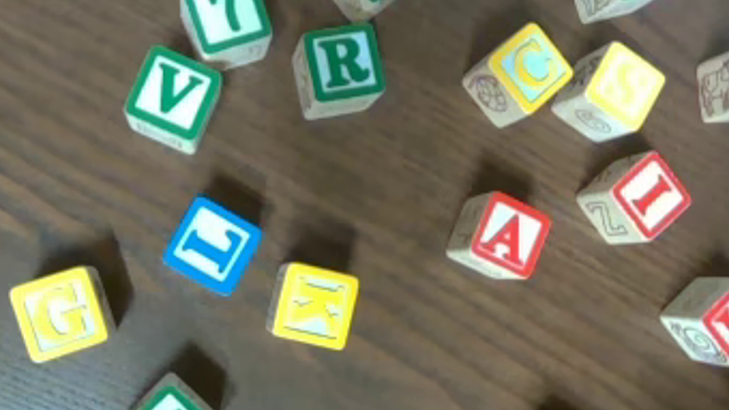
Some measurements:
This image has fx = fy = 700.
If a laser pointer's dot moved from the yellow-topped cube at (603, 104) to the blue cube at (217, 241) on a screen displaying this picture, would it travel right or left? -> left
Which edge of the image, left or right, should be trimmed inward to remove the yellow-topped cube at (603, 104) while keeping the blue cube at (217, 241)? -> right
